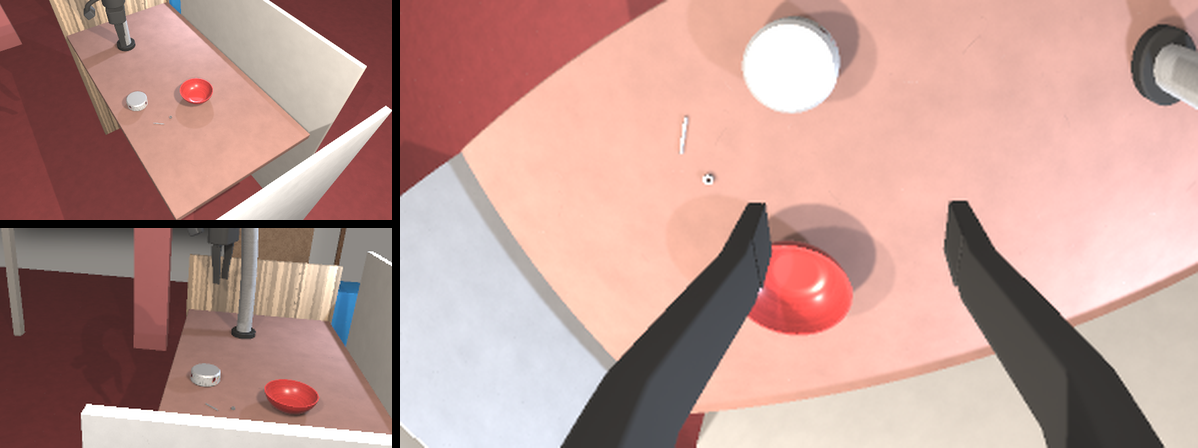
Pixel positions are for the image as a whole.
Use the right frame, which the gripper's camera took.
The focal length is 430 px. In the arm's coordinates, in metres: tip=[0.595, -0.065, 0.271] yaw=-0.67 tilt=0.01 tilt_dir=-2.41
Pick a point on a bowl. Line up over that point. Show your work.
Bowl: at (803, 290)
Spot straight below the gripper: (856, 56)
Error right in the picture: about -0.070 m
Error up in the picture: about -0.281 m
Picture right, in the arm's axes = (cos(yaw), sin(yaw)) = (cos(-0.67), sin(-0.67)) = (0.784, -0.621)
Picture up, in the arm's axes = (-sin(yaw), cos(yaw)) = (0.621, 0.784)
Move = error right * picture right + error up * picture up = -0.070 * (0.784, -0.621) + (-0.281) * (0.621, 0.784) = (-0.229, -0.177) m
Goal = tip + move = (0.595, -0.065) + (-0.229, -0.177) = (0.366, -0.242) m
Length of the move = sqrt((-0.229)^2 + (-0.177)^2) = 0.289 m
Already lined up (within 0.02 m)? 0.289 >= 0.02, so no
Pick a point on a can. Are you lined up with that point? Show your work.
Can: at (790, 64)
Spot straight below the gripper: (856, 56)
Error right in the picture: about -0.055 m
Error up in the picture: about 0.002 m
Picture right, in the arm's axes = (cos(yaw), sin(yaw)) = (cos(-0.67), sin(-0.67)) = (0.784, -0.621)
Picture up, in the arm's axes = (-sin(yaw), cos(yaw)) = (0.621, 0.784)
Move = error right * picture right + error up * picture up = -0.055 * (0.784, -0.621) + 0.002 * (0.621, 0.784) = (-0.042, 0.036) m
Goal = tip + move = (0.595, -0.065) + (-0.042, 0.036) = (0.553, -0.029) m
Length of the move = sqrt((-0.042)^2 + 0.036^2) = 0.055 m
Lined up (within 0.02 m)? 0.055 >= 0.02, so no
